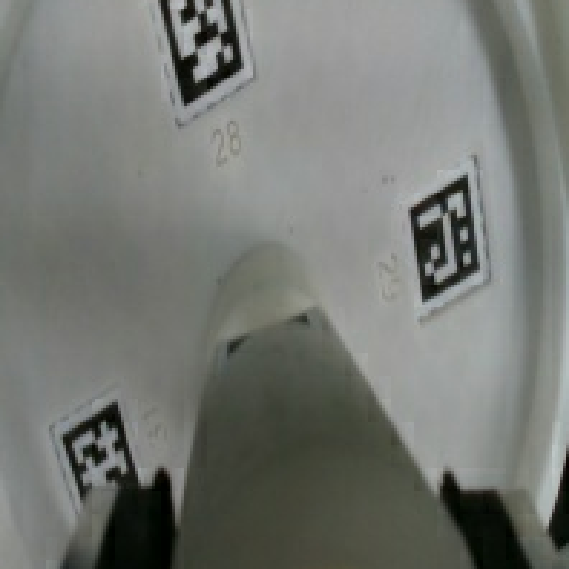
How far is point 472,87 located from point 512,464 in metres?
0.08

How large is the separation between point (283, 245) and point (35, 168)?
3.10 inches

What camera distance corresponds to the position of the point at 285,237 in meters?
0.15

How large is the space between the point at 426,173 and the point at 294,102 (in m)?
0.05

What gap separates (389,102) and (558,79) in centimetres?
5.0

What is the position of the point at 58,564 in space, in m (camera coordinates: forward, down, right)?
(0.161, 0.056, -0.080)

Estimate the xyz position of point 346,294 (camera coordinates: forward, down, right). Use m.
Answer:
(0.156, 0.002, 0.021)

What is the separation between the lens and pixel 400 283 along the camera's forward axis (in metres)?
0.16

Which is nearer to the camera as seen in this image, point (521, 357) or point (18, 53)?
point (18, 53)

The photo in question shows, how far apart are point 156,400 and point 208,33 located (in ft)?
0.23

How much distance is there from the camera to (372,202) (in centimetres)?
15.2

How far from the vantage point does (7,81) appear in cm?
13.6

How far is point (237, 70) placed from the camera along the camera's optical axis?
142mm

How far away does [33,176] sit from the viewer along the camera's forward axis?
0.14 meters

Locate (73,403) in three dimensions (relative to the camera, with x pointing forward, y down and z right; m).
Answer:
(0.154, 0.023, -0.072)

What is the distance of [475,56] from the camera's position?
146 millimetres

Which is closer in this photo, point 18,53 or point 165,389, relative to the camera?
point 18,53

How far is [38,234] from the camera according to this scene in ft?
0.47

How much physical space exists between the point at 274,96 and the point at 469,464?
104 millimetres

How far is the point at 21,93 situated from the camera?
13.8 cm
